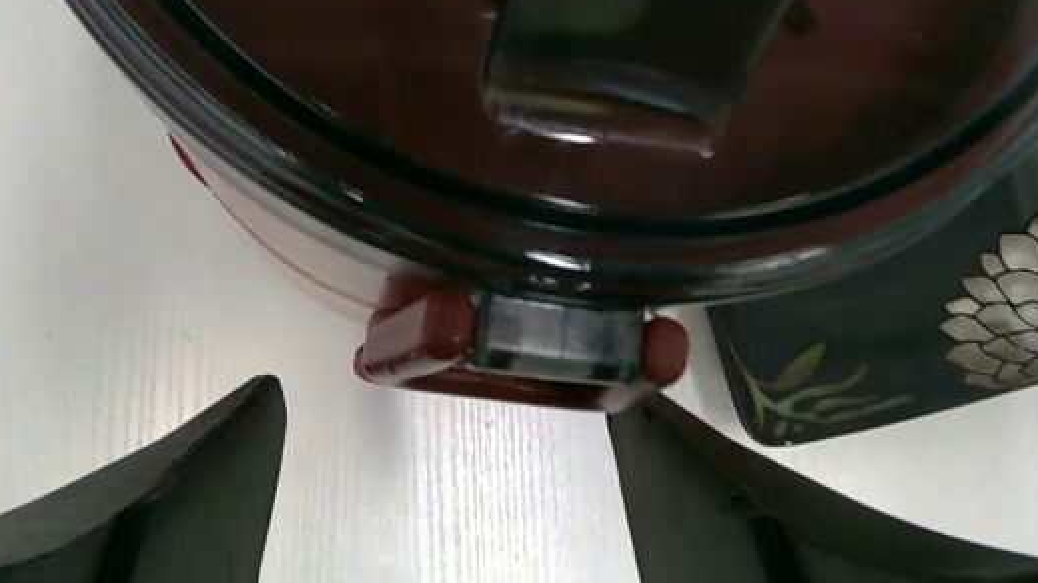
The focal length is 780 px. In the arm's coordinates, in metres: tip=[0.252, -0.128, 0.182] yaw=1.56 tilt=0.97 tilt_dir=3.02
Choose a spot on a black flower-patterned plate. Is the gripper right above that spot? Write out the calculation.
Black flower-patterned plate: at (981, 314)
Where the gripper would land: (452, 403)
Gap right in the picture: about 0.268 m
Gap up in the picture: about 0.036 m
Picture right, in the arm's axes = (cos(yaw), sin(yaw)) = (cos(1.56), sin(1.56)) = (0.011, 1.000)
Picture up, in the arm's axes = (-sin(yaw), cos(yaw)) = (-1.000, 0.011)
Move = gap right * picture right + gap up * picture up = 0.268 * (0.011, 1.000) + 0.036 * (-1.000, 0.011) = (-0.033, 0.268) m
Goal = tip + move = (0.252, -0.128) + (-0.033, 0.268) = (0.219, 0.140) m
Length of the move = sqrt((-0.033)^2 + 0.268^2) = 0.270 m
Lined up (within 0.02 m)? 0.270 >= 0.02, so no
